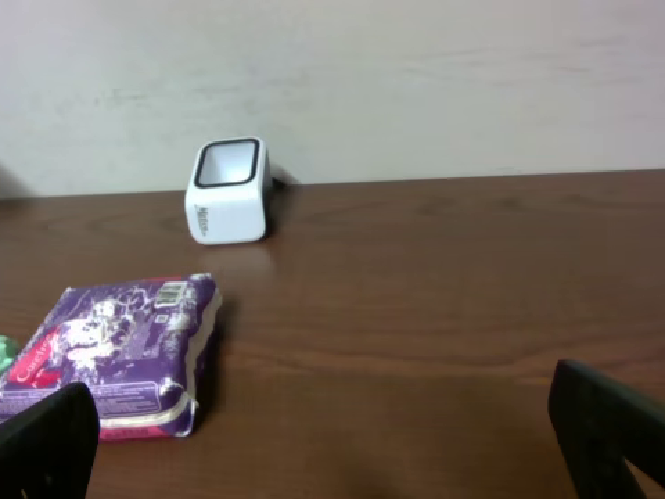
[request] Trimming the picture from its left side, which would disappear sooner: the purple pack or the white barcode scanner?
[reply] the purple pack
[request] With left and right reversed by mistake, which of the purple pack or the white barcode scanner would be picked as 'the one on the right'?
[reply] the purple pack
[request] If a lamp at the camera lit two equally pale objects, which would get more light, the white barcode scanner or the purple pack?
[reply] the purple pack
[request] With two side-by-side cameras at this spot, which would have the bigger pixel offset between views: the white barcode scanner or the purple pack?
[reply] the purple pack
